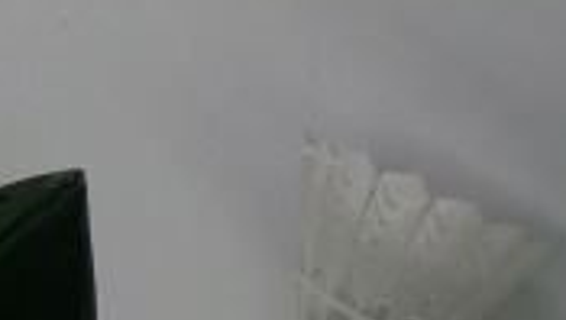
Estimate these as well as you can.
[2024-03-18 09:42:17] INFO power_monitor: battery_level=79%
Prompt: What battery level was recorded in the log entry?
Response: 79%

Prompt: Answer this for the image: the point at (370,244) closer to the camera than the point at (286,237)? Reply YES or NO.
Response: YES

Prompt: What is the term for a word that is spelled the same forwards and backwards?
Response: A palindrome

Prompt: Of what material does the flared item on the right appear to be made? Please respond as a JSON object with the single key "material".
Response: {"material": "feathers"}

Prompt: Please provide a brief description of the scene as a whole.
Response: The flared skirt of a white shuttlecock enters from the lower right against a plain, pale grey surface. A dark object, probably a finger of the gripper, is partly visible at the lower left. The image is somewhat blurry and dimly lit.

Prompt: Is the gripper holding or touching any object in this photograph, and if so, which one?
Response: The gripper does not appear to be holding or touching anything in view.

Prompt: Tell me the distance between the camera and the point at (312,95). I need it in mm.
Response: Around 216 mm

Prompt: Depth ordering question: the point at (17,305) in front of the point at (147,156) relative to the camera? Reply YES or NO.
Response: YES

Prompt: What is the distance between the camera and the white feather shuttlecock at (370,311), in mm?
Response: Around 152 mm

